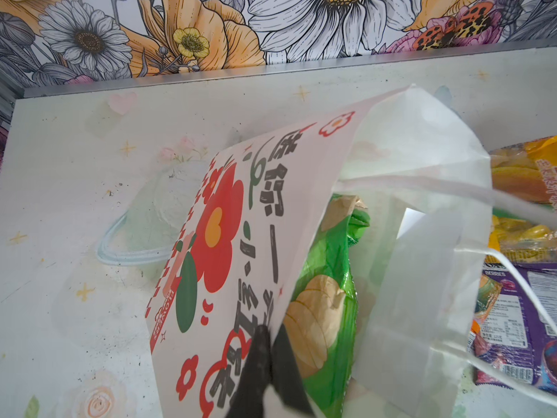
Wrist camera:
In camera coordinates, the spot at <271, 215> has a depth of 11.6 centimeters.
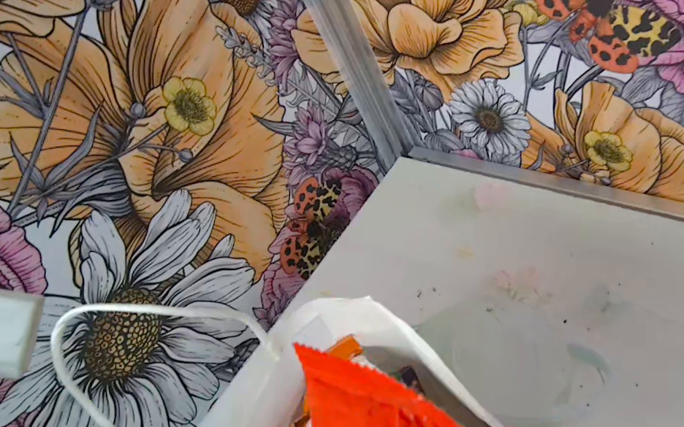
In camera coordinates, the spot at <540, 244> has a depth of 57.0 centimeters.
